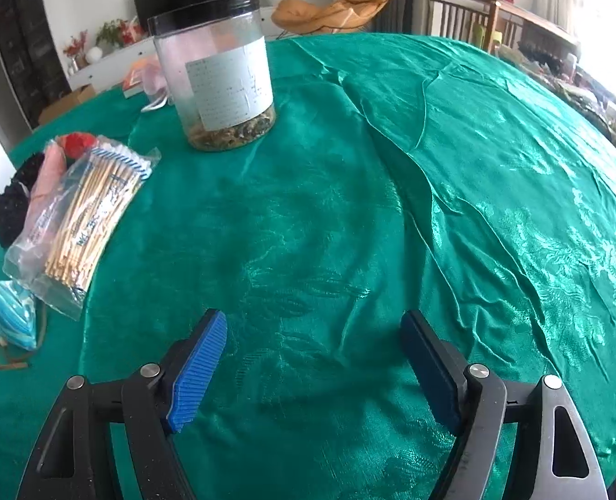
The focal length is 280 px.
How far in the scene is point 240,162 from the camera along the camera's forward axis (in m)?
0.20

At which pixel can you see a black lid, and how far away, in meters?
(206,13), 0.120 meters

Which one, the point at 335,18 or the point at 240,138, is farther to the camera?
the point at 335,18

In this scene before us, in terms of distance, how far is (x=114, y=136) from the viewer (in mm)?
253

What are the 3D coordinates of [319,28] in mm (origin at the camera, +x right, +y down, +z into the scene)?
(68, -1364, 1337)

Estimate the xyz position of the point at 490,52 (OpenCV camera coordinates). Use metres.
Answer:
(1.200, -1.286, 1.206)

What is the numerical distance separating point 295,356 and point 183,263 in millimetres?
81

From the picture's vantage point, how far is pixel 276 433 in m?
0.10

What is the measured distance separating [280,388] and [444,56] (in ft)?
1.70

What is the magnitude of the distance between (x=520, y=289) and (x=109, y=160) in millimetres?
287

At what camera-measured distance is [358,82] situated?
0.27 metres

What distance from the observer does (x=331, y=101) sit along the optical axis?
0.24 m

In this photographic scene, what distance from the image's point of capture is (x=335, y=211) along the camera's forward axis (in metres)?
0.16

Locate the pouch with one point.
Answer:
(13, 320)

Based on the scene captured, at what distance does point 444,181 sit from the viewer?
174 mm

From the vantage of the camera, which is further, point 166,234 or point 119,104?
point 119,104

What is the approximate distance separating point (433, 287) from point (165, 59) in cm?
22.3

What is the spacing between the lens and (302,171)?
0.606 ft

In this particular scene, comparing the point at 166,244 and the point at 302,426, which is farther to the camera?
the point at 166,244
